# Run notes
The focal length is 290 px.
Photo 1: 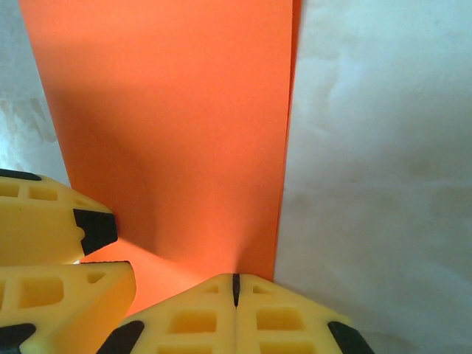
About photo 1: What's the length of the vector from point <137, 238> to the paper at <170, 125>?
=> 5.1 cm.
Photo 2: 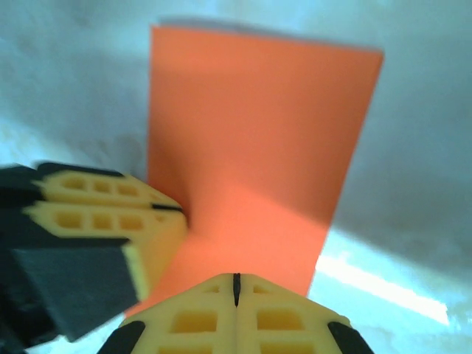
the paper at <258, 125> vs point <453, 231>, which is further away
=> The paper at <258, 125>.
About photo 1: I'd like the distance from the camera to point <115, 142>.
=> 11.2 cm.
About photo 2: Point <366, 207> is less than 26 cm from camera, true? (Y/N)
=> Y.
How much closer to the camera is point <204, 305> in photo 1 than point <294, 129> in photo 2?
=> 4.0 cm.
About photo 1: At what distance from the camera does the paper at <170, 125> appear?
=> 9.5 cm.
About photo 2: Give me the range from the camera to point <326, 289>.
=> 11.8 cm.
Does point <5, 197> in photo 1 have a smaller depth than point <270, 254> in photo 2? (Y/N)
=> Y.
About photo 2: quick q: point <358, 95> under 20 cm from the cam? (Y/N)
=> Y.
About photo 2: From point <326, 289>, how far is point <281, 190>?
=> 4.4 cm.
